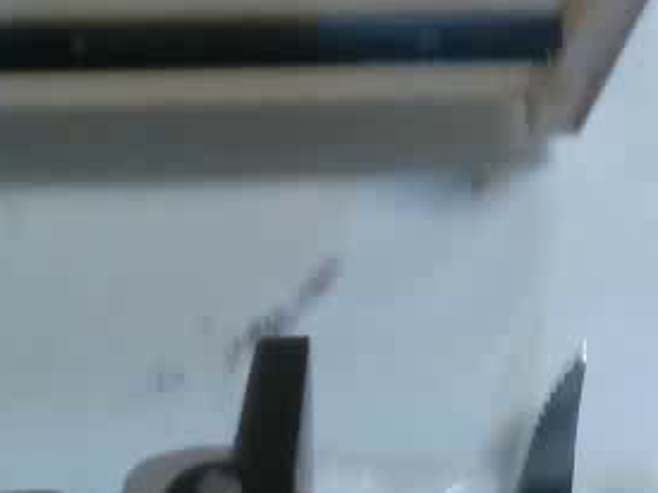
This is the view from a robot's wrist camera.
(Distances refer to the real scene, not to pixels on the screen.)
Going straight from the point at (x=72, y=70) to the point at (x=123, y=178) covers 6cm.
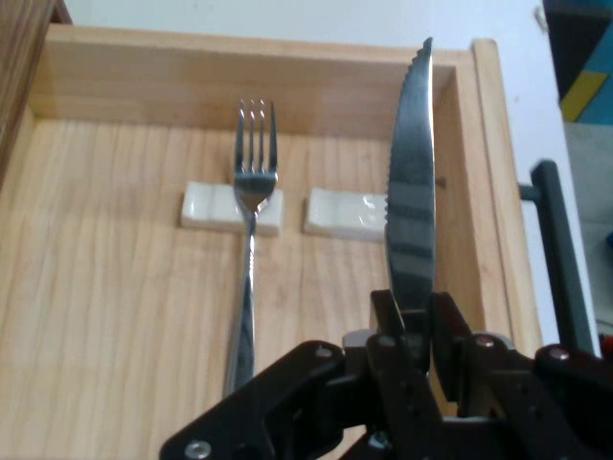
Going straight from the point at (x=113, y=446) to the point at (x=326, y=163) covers 26cm.
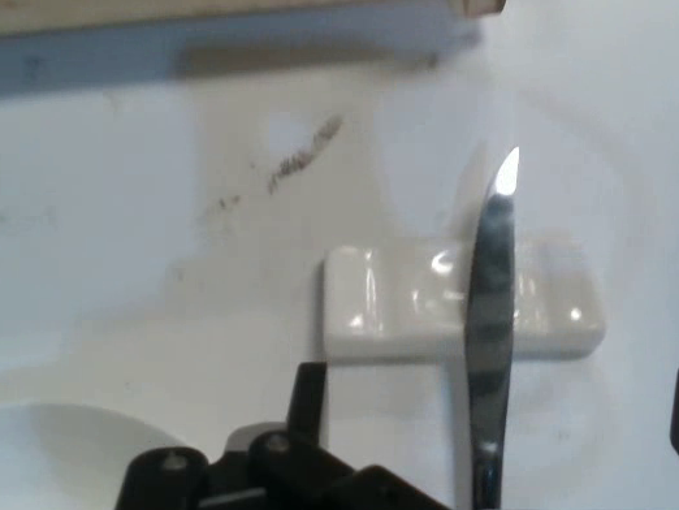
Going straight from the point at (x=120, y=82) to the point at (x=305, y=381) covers 24cm.
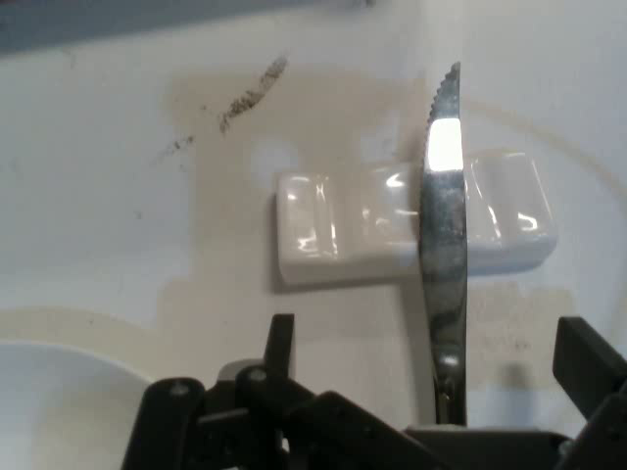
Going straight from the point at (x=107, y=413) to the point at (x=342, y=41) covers 19cm.
